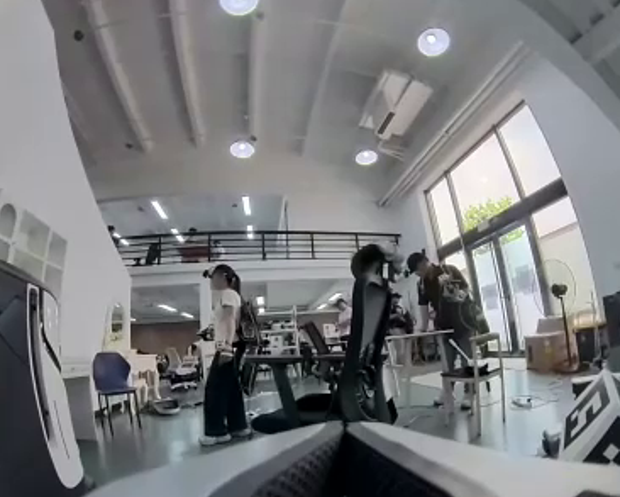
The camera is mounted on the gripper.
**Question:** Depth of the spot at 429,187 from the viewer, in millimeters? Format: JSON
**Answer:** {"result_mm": 6380}

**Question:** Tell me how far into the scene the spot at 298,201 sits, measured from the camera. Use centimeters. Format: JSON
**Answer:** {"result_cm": 698}

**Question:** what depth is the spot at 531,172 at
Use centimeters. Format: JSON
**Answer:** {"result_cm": 351}

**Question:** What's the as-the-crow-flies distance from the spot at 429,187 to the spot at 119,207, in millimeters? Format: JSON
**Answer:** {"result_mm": 8430}

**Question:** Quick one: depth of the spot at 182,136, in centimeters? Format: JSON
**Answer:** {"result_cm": 649}

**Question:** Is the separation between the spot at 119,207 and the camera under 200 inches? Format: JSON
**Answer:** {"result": false}

